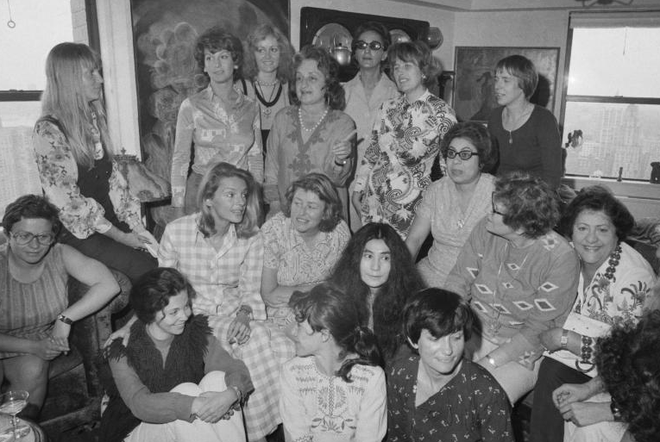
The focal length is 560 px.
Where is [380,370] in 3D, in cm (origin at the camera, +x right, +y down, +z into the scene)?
(19, 57, 212)

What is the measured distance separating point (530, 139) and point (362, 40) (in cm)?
152

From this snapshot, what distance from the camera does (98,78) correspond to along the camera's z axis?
307 cm

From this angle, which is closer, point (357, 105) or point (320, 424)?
point (320, 424)

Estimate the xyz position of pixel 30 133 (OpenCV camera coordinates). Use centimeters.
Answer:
(-195, -57, 376)

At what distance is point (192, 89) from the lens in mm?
4089

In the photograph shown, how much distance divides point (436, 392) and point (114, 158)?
231cm

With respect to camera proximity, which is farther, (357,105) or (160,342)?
(357,105)

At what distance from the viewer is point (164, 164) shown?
408 cm

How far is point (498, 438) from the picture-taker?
1.91 m

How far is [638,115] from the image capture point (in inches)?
255

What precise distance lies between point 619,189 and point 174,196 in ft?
17.3

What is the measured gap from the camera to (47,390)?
272 centimetres

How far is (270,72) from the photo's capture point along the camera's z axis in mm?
4309

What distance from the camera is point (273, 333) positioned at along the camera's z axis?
108 inches

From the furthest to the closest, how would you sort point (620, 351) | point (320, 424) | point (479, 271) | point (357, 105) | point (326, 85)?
point (357, 105) > point (326, 85) > point (479, 271) > point (320, 424) > point (620, 351)

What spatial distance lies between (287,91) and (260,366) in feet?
8.53

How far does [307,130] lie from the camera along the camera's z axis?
3687 millimetres

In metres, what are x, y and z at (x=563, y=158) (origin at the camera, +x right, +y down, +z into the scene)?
(2.92, -0.79, 6.89)

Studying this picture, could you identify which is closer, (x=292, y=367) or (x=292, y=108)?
(x=292, y=367)

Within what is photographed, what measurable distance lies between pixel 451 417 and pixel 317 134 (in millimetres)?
2163

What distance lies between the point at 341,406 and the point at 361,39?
3.02 metres

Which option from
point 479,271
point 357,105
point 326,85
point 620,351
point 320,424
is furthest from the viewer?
point 357,105
